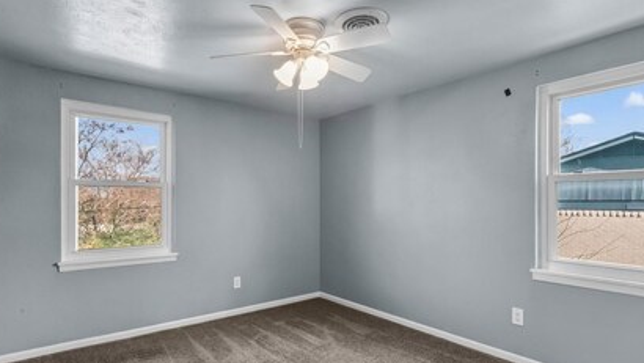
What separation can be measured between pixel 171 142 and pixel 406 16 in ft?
8.09

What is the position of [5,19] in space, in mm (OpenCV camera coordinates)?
(-1914, -970, 2359)

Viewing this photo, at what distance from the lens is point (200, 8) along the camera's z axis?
2256mm

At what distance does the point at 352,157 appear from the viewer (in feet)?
15.2

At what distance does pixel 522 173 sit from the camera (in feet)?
10.3

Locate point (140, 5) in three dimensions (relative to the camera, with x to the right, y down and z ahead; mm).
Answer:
(-1019, -974, 2225)

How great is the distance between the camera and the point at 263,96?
4028mm

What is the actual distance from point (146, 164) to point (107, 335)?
158 centimetres

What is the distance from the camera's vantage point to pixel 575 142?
2.98 meters

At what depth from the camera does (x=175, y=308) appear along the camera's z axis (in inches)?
147

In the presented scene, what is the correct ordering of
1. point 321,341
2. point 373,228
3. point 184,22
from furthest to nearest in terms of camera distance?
point 373,228 > point 321,341 > point 184,22

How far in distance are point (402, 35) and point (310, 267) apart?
3.10 m

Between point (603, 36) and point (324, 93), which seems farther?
point (324, 93)

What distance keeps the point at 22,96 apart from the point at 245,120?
2015 mm

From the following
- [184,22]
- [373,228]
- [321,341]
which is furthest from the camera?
[373,228]

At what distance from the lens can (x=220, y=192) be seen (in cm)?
416

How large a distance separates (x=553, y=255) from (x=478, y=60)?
156 centimetres

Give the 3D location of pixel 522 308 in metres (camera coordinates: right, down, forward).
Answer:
(1.52, 0.98, 3.05)

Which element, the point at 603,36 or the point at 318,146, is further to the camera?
the point at 318,146

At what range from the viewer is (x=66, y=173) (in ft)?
10.6

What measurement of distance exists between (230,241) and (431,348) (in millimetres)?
2242

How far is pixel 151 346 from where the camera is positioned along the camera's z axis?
3.22m

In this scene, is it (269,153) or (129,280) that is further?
(269,153)
